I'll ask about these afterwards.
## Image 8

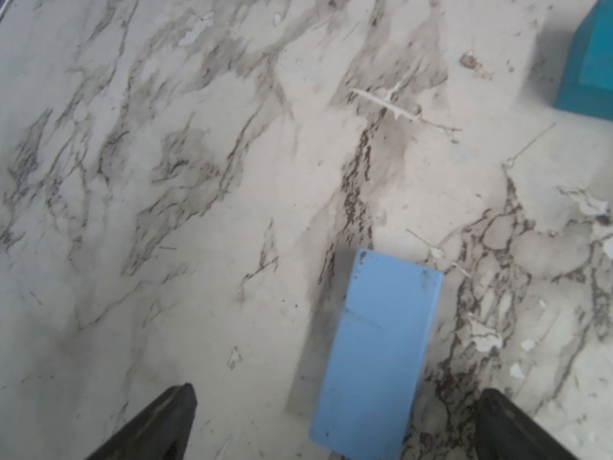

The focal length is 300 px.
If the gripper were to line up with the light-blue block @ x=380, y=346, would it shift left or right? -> right
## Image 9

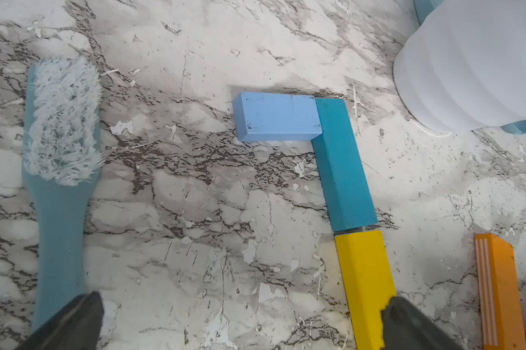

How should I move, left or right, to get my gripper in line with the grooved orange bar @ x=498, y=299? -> right
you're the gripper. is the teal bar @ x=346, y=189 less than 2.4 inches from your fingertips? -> no
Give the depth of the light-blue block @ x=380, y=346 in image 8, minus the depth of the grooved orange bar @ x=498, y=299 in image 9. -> -5.3 inches
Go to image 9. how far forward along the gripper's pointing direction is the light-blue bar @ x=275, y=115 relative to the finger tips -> 5.0 inches
